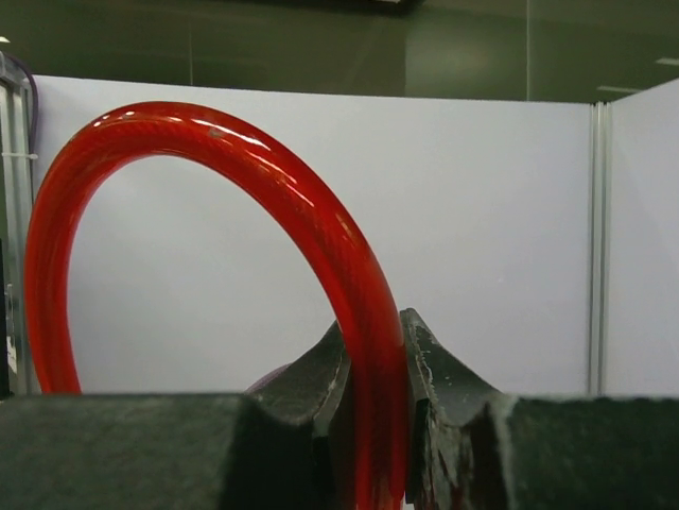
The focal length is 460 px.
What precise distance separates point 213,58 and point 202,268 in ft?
5.679

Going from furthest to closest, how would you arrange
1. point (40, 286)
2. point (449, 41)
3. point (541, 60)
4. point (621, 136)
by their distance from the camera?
point (449, 41) > point (541, 60) > point (621, 136) > point (40, 286)

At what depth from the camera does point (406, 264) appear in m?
0.854

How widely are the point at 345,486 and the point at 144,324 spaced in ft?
2.558

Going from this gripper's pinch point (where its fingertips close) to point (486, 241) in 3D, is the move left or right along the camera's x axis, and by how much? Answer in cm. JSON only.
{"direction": "right", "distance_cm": 27.4}

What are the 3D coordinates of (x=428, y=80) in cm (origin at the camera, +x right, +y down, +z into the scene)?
(41.2, -80.6, 209.3)

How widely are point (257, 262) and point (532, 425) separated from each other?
79.9 centimetres

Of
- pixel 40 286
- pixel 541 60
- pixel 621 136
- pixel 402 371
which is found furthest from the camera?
pixel 541 60

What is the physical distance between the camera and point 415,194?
854 millimetres

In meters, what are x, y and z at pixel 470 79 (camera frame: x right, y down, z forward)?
(0.620, -0.828, 2.117)

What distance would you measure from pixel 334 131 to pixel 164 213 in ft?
1.057

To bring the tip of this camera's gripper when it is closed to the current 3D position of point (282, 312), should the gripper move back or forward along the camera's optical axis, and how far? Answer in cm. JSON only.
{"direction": "forward", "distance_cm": 67.5}

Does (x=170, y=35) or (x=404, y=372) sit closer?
(x=404, y=372)

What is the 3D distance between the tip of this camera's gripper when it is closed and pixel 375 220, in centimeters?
70.2

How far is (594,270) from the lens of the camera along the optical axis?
898mm

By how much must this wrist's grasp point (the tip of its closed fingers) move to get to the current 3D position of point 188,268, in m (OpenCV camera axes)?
(-0.266, 0.003, 0.652)

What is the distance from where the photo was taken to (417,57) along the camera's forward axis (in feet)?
6.877

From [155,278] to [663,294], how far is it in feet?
2.874

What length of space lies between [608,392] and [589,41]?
1749mm

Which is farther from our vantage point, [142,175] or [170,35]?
[170,35]

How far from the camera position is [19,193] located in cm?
74.5

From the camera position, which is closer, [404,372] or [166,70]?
[404,372]

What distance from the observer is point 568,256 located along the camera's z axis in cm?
89.9

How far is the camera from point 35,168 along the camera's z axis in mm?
777

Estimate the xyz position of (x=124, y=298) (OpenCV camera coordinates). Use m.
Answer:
(-0.351, 0.071, 0.788)

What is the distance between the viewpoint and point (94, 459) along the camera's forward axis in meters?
0.033

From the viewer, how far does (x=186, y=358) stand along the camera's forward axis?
80.4cm
